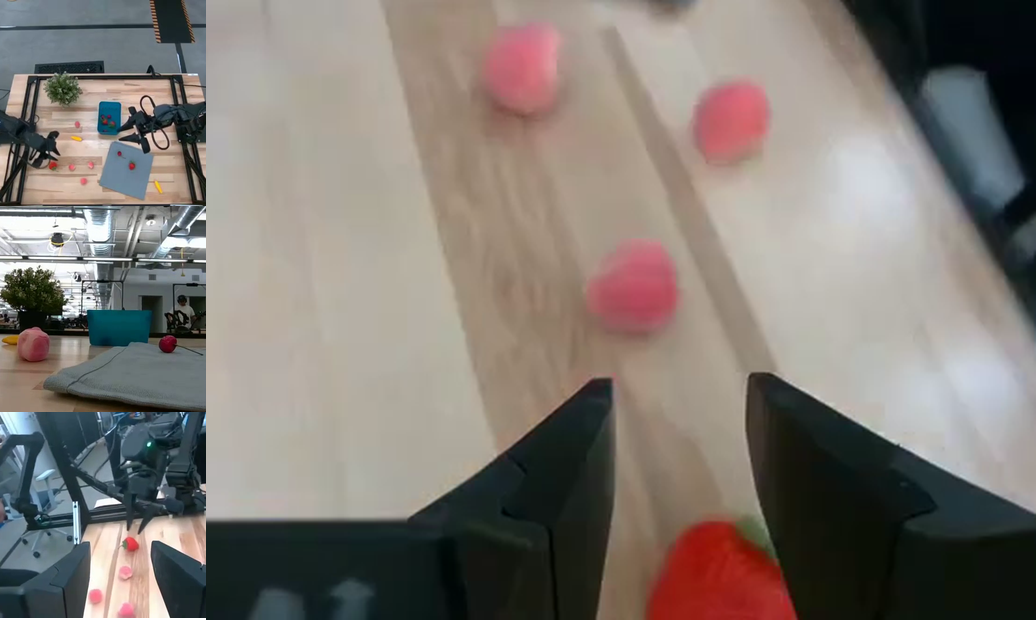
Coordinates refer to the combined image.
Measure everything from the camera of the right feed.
(1) For this frame, decide whether the end effector is aligned with the strawberry at (723, 580) to within 0.033 m.
Solution: no
(2) How far ahead of your fingertips is the strawberry at (723, 580), counting only the way the gripper faces? Roughly is fine. Answer in a sentence.
Solution: Along the tool axis, the strawberry at (723, 580) sits beyond the tool tip by 0.04 m.
